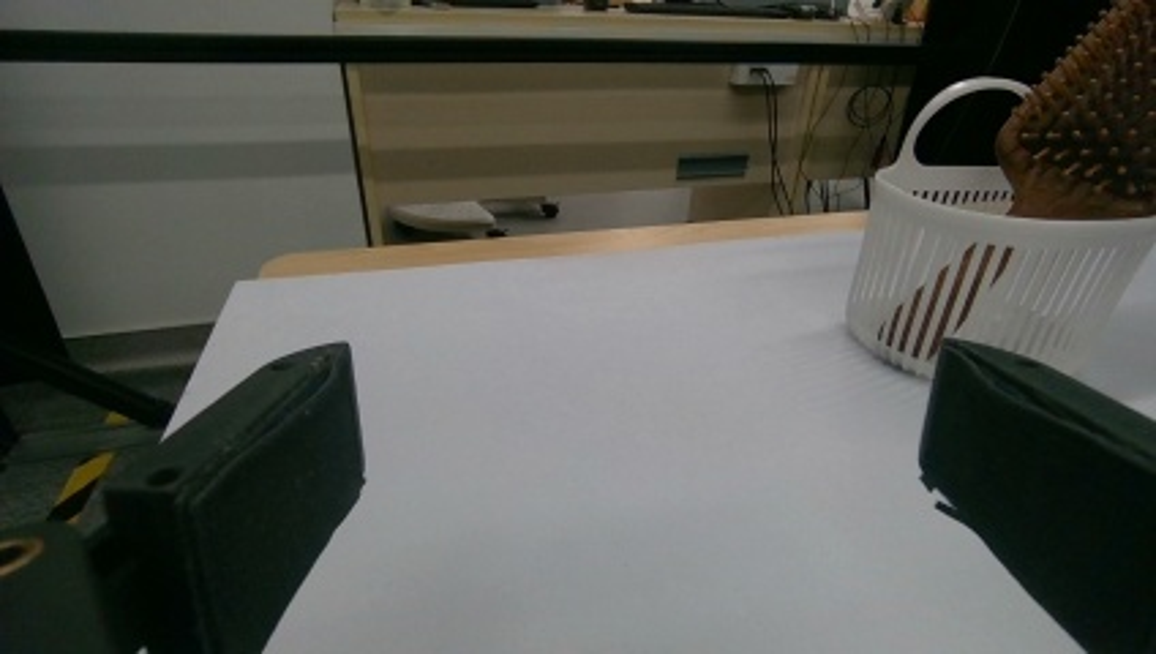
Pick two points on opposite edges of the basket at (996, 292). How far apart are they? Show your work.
Real span: about 13.4 cm
Edge pixels: (877, 171), (1106, 324)
Apparent span = sqrt((1106 - 877)^2 + (324 - 171)^2) = 275 px
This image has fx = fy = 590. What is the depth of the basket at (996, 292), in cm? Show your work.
Depth = focal length * real span / apparent span = 590 * 13.4 / 275 = 28.7 cm
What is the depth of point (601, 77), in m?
1.391
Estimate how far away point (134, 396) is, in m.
1.170
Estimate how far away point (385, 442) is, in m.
0.259
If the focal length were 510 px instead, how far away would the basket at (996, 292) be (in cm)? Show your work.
Depth = focal length * real span / apparent span = 510 * 13.4 / 275 = 24.9 cm
